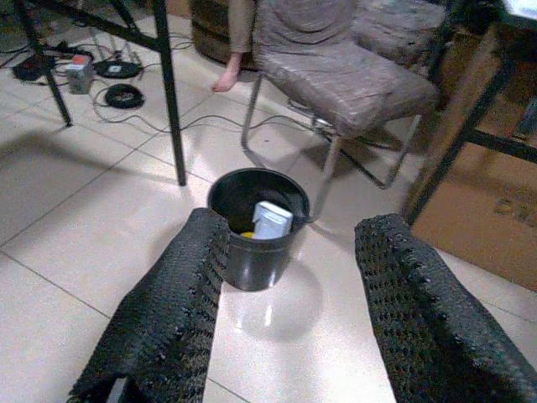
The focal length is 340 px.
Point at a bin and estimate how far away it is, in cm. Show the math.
Location: (265, 266)
Endpoints: (250, 168), (275, 283)
Size in the image = √((275 − 250)² + (283 − 168)²) = 118 px
Physical size ≈ 31.8 cm
Depth = focal length × physical size / size in the image = 340 × 31.8 / 118 = 91.6 cm
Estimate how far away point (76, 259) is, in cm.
95.5
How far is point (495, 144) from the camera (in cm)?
71.4
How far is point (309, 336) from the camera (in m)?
0.87
